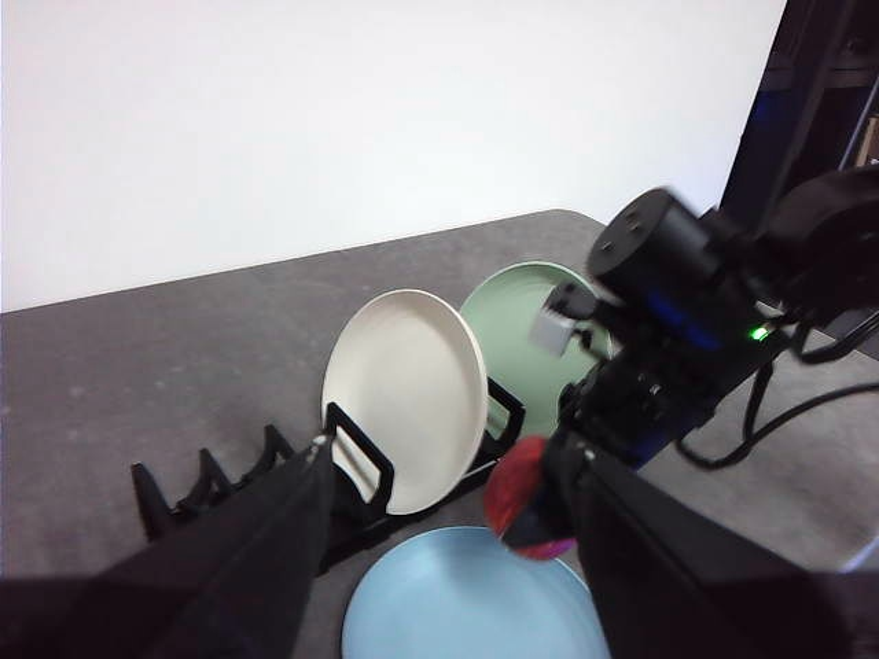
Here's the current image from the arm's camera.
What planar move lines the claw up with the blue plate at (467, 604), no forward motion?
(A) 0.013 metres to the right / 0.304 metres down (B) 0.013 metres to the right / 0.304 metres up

A

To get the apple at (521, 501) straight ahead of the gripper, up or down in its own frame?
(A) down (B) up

A

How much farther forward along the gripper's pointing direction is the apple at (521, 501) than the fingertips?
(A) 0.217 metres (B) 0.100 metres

A

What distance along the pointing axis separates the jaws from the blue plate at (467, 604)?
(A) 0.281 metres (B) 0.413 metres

A

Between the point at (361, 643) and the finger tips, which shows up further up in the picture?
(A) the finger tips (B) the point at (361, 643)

A

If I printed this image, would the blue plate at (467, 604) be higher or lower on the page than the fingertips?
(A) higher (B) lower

B

